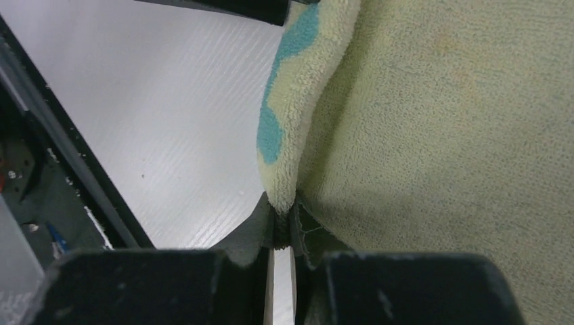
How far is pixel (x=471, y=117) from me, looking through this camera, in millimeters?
Looks like 105 millimeters.
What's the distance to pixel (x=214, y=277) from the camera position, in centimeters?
It's 3.3 centimeters away.
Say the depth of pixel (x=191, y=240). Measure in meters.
It's 0.196 meters away.
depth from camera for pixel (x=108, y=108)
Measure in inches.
Pixel (x=108, y=108) sits about 8.6 inches away.
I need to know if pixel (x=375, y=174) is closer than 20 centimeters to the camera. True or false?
True.
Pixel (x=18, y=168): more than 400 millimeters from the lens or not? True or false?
False.
